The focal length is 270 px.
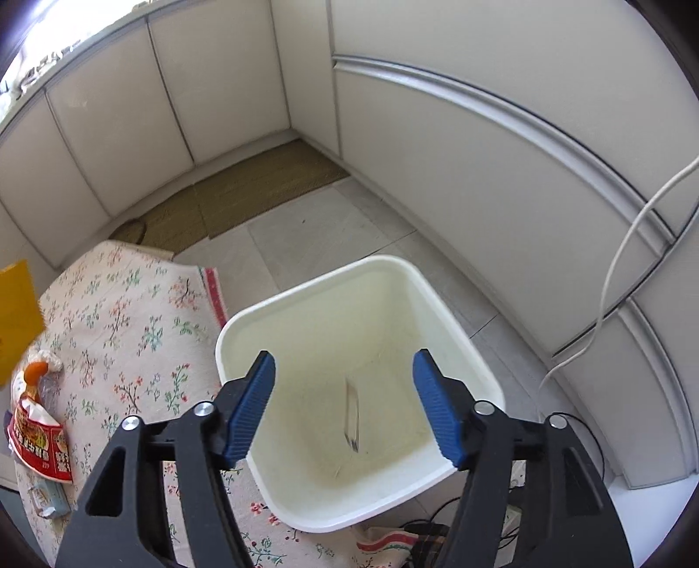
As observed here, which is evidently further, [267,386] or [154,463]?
[267,386]

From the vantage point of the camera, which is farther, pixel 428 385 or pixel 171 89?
pixel 171 89

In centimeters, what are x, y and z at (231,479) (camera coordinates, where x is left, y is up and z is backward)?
(9.6, -16.2, -17.2)

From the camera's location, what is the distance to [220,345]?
241 mm

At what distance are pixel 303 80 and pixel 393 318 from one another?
756 millimetres

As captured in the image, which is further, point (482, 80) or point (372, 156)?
point (372, 156)

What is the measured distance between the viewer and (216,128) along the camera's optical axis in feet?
2.490

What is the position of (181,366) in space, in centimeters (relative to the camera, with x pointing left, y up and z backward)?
(16.5, -7.8, -23.0)

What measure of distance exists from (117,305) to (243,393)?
0.344 m

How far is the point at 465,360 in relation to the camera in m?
0.227

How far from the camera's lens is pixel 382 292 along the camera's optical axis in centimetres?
31.2

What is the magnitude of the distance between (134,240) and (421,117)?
974mm

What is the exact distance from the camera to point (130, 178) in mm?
675

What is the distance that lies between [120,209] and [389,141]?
970 mm

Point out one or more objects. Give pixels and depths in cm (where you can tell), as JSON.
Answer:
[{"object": "white trash bin", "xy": [393, 320], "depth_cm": 35.8}, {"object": "white cable", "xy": [625, 245]}, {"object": "thin carton", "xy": [352, 415], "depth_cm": 41.4}]

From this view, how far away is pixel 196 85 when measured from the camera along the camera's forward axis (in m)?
0.593

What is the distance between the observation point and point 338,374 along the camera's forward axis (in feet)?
1.451

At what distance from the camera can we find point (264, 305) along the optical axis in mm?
263
